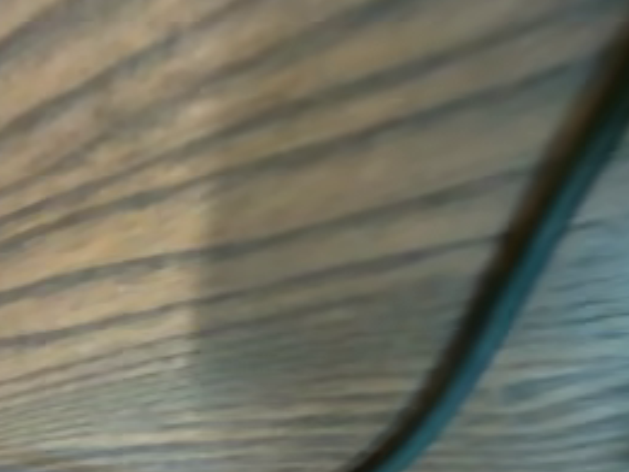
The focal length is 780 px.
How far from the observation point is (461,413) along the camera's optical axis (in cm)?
10.8

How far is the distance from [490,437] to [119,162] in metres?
0.064

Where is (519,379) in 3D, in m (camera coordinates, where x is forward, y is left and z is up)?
(0.100, -0.027, -0.019)

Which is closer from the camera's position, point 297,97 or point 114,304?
point 297,97

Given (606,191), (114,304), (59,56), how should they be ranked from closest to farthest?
(606,191) → (59,56) → (114,304)

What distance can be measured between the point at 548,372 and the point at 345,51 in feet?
0.154

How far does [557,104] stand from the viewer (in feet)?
0.256

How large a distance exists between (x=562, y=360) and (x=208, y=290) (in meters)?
0.051

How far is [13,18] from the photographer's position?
0.330 ft

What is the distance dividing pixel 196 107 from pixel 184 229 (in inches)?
0.79

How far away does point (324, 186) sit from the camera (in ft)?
0.313

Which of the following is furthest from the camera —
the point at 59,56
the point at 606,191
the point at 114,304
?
the point at 114,304

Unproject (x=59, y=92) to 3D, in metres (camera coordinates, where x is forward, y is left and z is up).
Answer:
(0.104, 0.033, 0.018)

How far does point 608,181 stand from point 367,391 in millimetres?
49

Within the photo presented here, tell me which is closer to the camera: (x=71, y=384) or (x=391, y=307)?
(x=391, y=307)

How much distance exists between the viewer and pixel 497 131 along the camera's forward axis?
0.082 metres

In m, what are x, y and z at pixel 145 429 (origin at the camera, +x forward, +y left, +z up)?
(0.144, 0.031, -0.036)

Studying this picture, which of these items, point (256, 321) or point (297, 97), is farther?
point (256, 321)

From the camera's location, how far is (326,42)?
3.33 inches

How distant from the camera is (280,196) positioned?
3.91 inches

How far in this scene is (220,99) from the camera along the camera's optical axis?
95mm

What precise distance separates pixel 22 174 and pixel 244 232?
0.119 feet

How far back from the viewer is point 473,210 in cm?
8.9
